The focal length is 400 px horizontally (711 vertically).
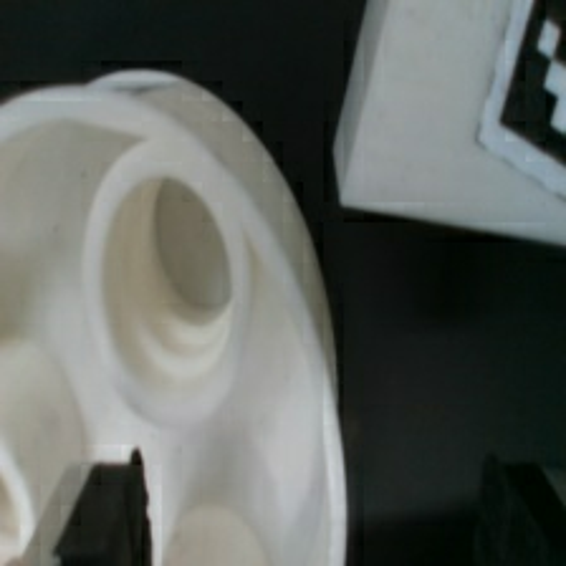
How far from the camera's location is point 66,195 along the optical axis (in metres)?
0.097

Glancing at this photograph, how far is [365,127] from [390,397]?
57 millimetres

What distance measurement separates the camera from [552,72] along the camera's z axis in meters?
0.062

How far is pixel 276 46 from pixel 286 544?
73mm

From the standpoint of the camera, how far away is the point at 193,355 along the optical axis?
0.294 ft

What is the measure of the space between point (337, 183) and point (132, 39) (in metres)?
0.054

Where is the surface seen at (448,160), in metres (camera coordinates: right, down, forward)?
(0.026, -0.011, 0.066)

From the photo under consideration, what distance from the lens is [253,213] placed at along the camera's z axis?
7.4cm

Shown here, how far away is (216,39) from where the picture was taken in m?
0.097

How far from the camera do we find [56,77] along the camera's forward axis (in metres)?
0.101

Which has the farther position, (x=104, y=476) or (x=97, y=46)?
(x=97, y=46)

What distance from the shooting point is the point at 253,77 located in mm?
98

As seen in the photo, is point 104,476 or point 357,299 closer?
point 104,476

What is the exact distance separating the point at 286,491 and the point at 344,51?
2.55 inches

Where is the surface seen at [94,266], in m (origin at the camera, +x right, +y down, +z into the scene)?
(-0.037, -0.001, 0.078)

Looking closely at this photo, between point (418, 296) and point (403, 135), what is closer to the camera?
point (403, 135)

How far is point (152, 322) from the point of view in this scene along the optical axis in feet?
0.301

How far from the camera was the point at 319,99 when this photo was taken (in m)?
0.098

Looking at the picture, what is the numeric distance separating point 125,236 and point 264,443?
4.5 cm

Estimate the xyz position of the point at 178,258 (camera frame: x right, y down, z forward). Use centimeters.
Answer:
(-2.8, -0.3, 10.3)

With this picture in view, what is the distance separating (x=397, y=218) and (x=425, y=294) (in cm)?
1.4
